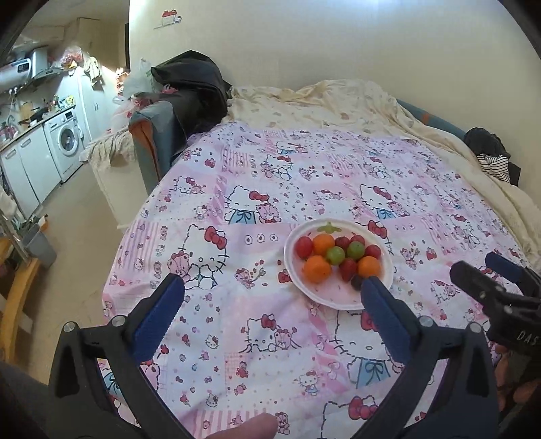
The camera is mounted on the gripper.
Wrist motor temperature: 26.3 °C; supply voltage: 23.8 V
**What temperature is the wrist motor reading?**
The wrist motor reads 26.3 °C.

**what depth is the white plate near column 389, row 269 at**
31.8 cm

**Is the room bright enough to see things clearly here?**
Yes, the room is brightly lit and most things are easy to make out.

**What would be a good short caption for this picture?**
A plate of fruit on a patterned blanket

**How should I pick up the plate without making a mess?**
Keep it level so nothing rolls off.

**Camera-wise, the fruits near column 338, row 258 or the spot at pixel column 347, row 143, which is closer?**
the fruits near column 338, row 258

**Using depth, how far is the pink cartoon-cat blanket near column 257, row 189 from the white plate near column 389, row 269?**
33.4 cm

**Which is nearer in depth, the spot at pixel column 265, row 381 or the pink cartoon-cat blanket near column 257, row 189?**
the spot at pixel column 265, row 381

